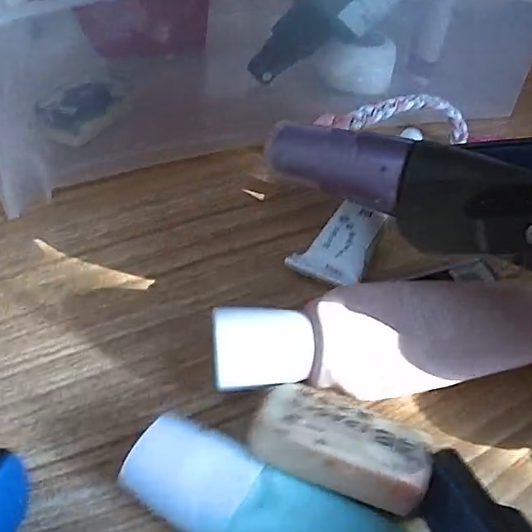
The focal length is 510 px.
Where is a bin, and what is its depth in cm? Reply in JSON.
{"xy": [141, 30], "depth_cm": 13.7}
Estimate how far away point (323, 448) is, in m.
0.099
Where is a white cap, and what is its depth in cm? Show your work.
Pixel: (192, 478)
Edge pixels: (160, 515), (216, 432)
Apparent span = sqrt((216 - 160)^2 + (515 - 432)^2) = 100 px
True span ≈ 2.2 cm
Depth = focal length * true span / apparent span = 510 * 2.2 / 100 = 11.2 cm
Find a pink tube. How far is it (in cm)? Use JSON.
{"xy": [429, 335], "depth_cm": 11.9}
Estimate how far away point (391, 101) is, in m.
0.191
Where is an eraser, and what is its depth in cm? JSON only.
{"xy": [339, 447], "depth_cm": 9.9}
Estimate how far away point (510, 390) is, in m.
0.130
